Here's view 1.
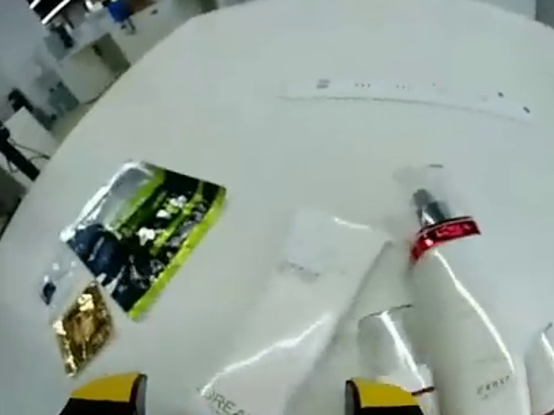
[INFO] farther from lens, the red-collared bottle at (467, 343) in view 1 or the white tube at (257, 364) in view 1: The white tube
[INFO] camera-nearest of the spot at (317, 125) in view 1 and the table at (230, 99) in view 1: The spot at (317, 125) in view 1
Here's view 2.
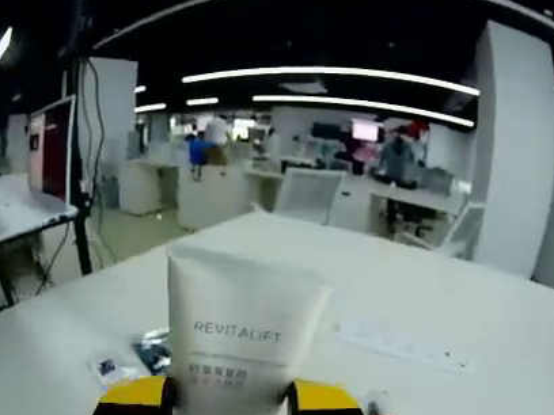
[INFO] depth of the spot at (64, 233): 1.51 metres
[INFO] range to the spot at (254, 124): 5.62 metres
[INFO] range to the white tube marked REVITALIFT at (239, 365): 0.09 metres
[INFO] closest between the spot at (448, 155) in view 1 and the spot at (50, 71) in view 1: The spot at (448, 155) in view 1
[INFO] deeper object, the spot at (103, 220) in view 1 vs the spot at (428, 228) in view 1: The spot at (103, 220) in view 1
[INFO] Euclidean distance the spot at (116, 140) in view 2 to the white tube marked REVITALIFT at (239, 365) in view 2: 4.28 metres
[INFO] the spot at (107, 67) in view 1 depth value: 2.87 metres
